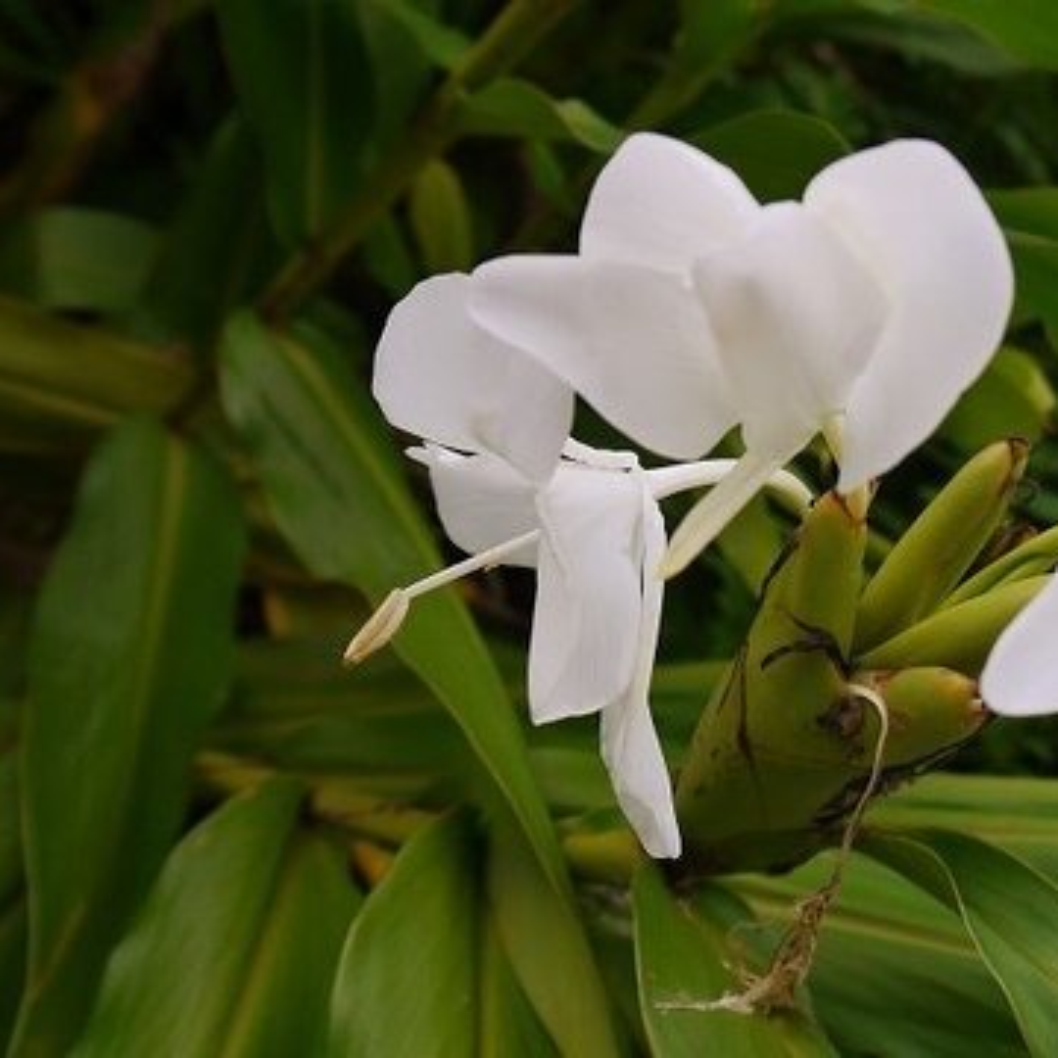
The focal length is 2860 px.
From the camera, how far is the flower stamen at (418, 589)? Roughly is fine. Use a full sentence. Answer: The estimated depth of the flower stamen at (418, 589) from the camera is 376mm.
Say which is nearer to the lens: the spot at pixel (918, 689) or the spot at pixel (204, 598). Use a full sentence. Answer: Between the spot at pixel (918, 689) and the spot at pixel (204, 598), the one more in the foreground is the spot at pixel (918, 689).
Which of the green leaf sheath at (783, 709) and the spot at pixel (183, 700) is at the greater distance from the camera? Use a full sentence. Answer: Of the green leaf sheath at (783, 709) and the spot at pixel (183, 700), the more remote from the camera is the spot at pixel (183, 700).
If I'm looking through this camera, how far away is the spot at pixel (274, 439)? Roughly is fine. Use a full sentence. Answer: In this image, the depth of the spot at pixel (274, 439) is roughly 585mm.
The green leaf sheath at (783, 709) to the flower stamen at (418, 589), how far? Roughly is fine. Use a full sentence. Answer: The estimated distance from the flower stamen at (418, 589) to the green leaf sheath at (783, 709) is 53mm.
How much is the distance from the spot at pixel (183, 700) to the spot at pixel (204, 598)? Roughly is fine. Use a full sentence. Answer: From the spot at pixel (183, 700) to the spot at pixel (204, 598) it is 31mm.
